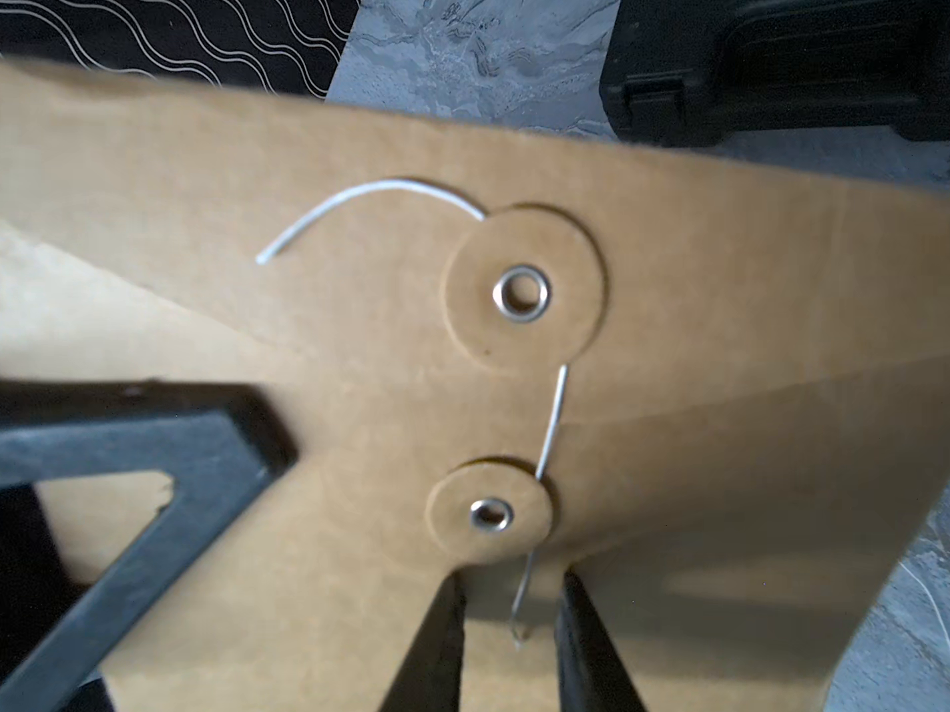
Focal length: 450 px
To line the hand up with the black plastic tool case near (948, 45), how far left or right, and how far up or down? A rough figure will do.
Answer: right by 191 millimeters; up by 111 millimeters
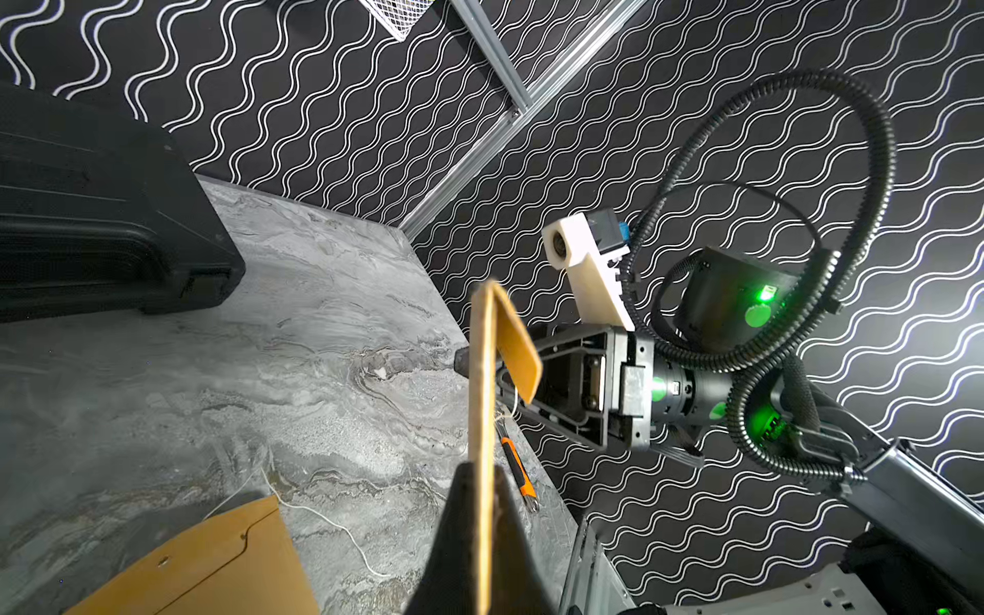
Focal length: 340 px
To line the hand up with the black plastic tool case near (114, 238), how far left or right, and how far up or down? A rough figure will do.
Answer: left by 281 millimeters; up by 4 millimeters
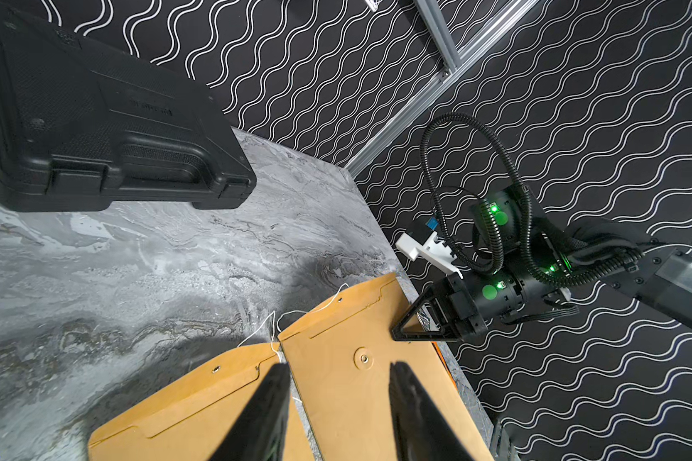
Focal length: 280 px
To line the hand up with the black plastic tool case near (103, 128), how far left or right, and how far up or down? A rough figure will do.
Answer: left by 213 millimeters; up by 45 millimeters
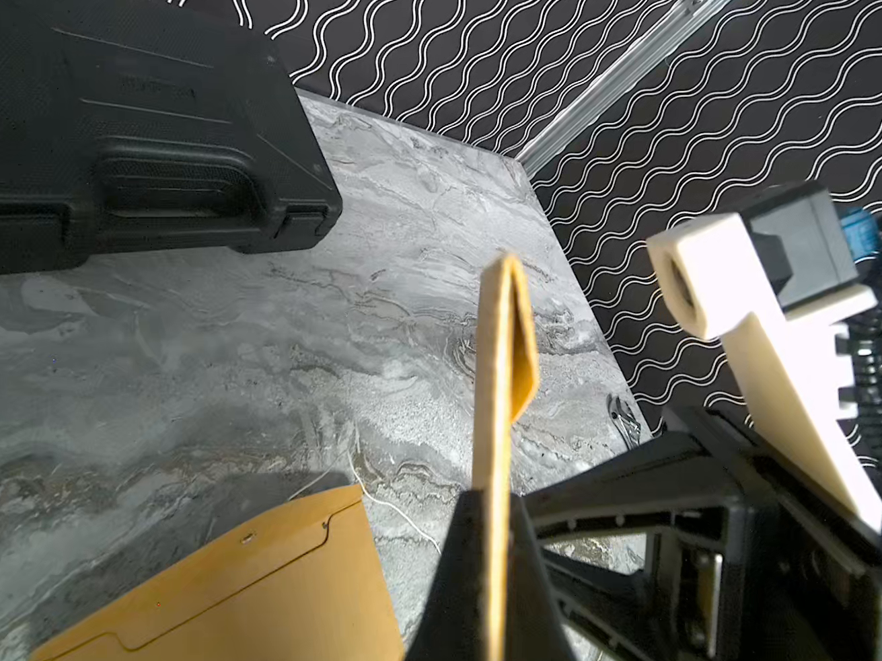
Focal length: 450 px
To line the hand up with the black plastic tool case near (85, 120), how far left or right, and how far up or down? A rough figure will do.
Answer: left by 227 millimeters; up by 42 millimeters
